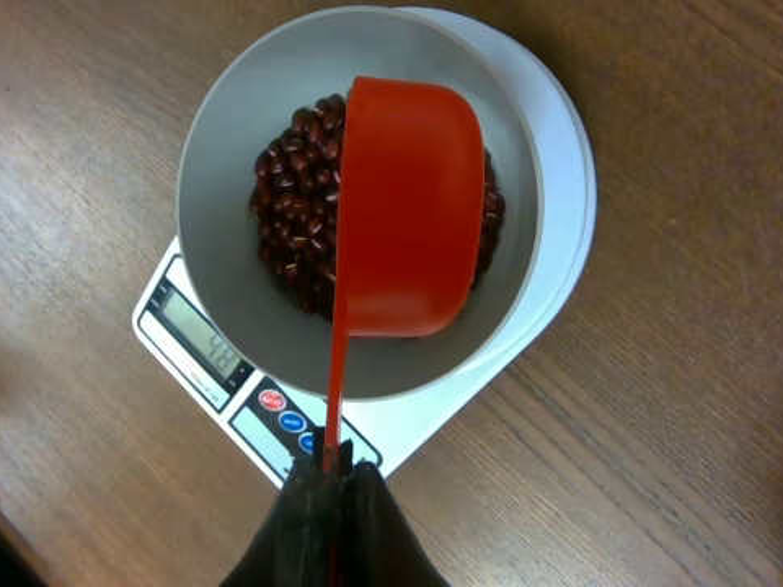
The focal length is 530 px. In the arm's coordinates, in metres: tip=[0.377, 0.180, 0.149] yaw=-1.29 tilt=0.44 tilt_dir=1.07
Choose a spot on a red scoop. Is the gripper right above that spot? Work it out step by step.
Red scoop: pixel (408, 206)
Spot straight below the gripper: (420, 378)
Offset right in the image ≈ 0.010 m, after correcting for the viewing angle (in raw pixels, the point is left of the landing spot)
Offset up in the image ≈ 0.050 m
Image right, in the arm's axes = (cos(yaw), sin(yaw)) = (cos(-1.29), sin(-1.29)) = (0.277, -0.961)
Image up, in the arm's axes = (-sin(yaw), cos(yaw)) = (0.961, 0.277)
Move = offset right · image right + offset up · image up = 0.010 · (0.277, -0.961) + 0.050 · (0.961, 0.277) = (0.051, 0.004) m
New position = tip + move = (0.377, 0.180) + (0.051, 0.004) = (0.428, 0.184) m
Distance to move = √(0.051² + 0.004²) = 0.051 m
Lined up (within 0.02 m)? 0.051 ≥ 0.02, so no
